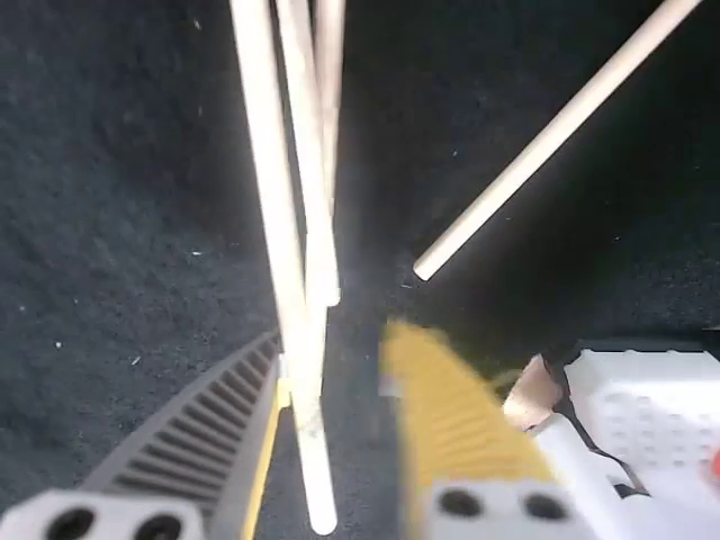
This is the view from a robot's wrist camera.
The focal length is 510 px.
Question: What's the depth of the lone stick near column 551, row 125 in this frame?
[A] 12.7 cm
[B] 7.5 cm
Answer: [A]

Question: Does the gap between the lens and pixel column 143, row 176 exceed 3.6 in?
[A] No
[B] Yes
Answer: [B]

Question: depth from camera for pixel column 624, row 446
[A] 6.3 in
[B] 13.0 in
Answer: [A]

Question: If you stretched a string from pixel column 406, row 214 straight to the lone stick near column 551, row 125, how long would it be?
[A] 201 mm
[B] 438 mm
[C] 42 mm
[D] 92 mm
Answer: [C]

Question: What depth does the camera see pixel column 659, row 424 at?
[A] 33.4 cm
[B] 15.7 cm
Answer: [B]

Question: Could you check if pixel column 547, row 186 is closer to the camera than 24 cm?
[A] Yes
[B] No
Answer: [A]

